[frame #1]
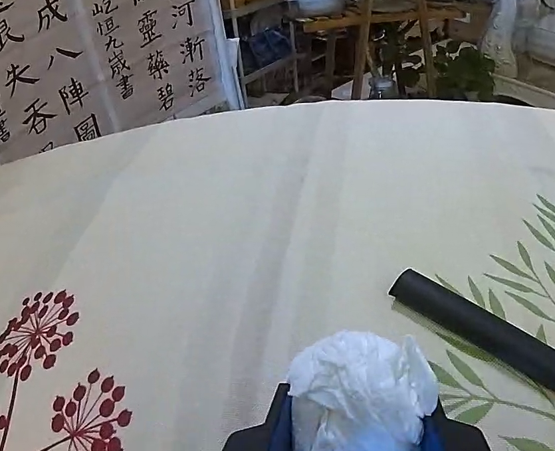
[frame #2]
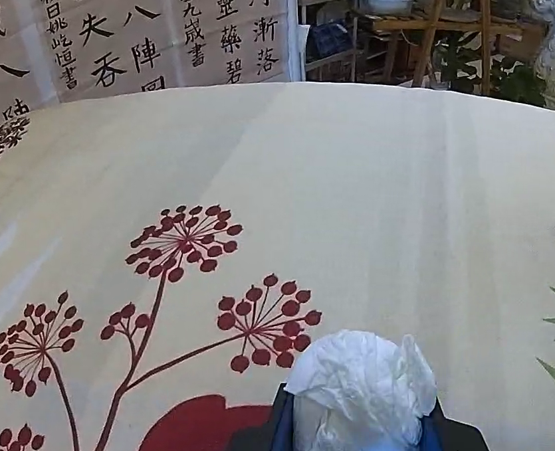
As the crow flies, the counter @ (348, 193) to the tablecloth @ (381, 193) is 0.7 in.
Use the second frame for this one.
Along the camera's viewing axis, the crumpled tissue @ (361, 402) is 3.5 in out.
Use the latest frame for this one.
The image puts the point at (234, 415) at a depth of 4.8 in.
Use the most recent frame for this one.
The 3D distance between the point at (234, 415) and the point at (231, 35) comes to 37.9 in.
